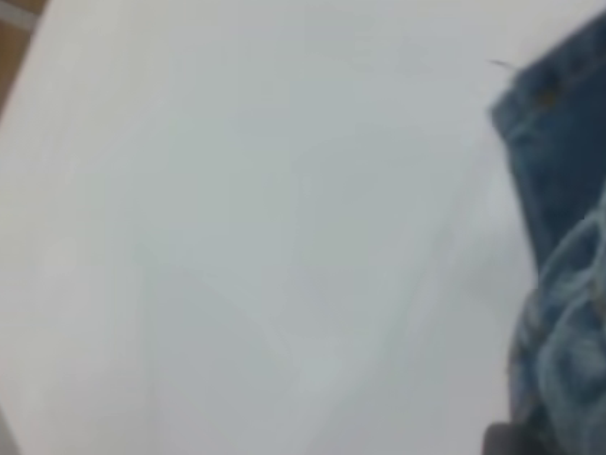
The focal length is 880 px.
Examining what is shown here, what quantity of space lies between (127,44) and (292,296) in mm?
238

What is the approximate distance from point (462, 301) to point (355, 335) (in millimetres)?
56

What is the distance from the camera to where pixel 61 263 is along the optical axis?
57.9 cm

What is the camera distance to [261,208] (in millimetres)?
444

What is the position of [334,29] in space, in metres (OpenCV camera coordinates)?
(0.015, -0.096, 0.431)

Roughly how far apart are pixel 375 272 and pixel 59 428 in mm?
265

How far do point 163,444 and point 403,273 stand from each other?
17.7 centimetres

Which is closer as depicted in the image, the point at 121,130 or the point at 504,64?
the point at 504,64

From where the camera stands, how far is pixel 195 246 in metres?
0.48

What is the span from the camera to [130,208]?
53.1 cm

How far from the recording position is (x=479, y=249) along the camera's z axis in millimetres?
348

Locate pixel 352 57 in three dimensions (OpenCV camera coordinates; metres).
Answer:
(0.023, -0.080, 0.419)

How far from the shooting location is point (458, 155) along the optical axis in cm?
36.5

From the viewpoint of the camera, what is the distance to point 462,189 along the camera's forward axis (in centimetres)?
36.0

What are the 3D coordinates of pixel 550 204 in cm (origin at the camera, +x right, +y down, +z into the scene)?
(8.9, -0.8, 32.5)

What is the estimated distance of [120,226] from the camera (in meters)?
0.54

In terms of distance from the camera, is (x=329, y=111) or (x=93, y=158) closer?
(x=329, y=111)

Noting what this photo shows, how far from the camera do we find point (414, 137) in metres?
0.38

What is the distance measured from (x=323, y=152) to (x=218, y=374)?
0.412ft

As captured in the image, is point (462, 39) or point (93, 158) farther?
point (93, 158)

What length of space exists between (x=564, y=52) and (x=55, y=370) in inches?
14.78
